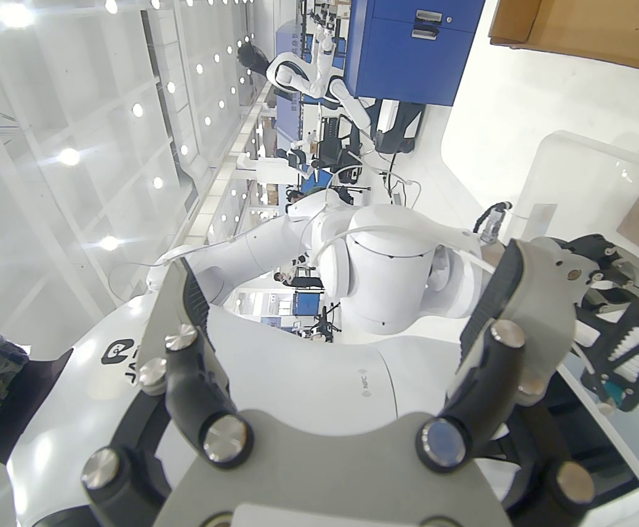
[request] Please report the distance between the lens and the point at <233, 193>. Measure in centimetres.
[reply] 513.6 cm
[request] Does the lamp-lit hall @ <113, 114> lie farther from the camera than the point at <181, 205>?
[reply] No
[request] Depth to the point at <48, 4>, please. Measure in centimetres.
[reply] 259.6 cm
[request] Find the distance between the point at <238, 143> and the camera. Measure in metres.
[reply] 5.254 m
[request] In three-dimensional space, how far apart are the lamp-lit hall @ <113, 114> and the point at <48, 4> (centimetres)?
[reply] 108.7 cm
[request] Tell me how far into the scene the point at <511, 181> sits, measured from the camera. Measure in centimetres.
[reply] 40.2 cm
